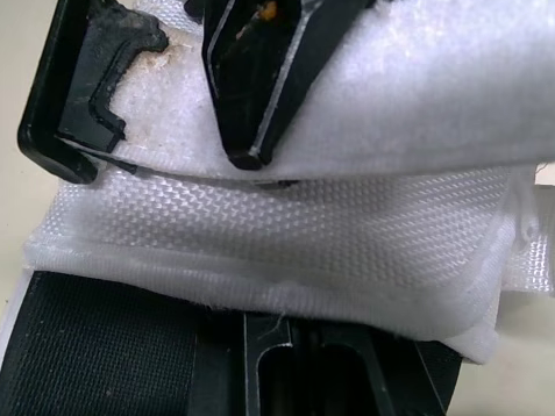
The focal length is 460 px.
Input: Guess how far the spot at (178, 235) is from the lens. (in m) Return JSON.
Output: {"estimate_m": 0.07}
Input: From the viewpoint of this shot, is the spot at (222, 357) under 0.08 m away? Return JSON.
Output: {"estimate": true}
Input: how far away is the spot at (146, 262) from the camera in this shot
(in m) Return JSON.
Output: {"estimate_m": 0.07}
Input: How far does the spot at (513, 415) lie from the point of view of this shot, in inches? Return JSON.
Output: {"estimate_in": 5}
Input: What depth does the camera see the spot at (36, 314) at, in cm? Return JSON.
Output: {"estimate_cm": 7}
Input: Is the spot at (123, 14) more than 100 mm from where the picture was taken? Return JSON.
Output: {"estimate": false}
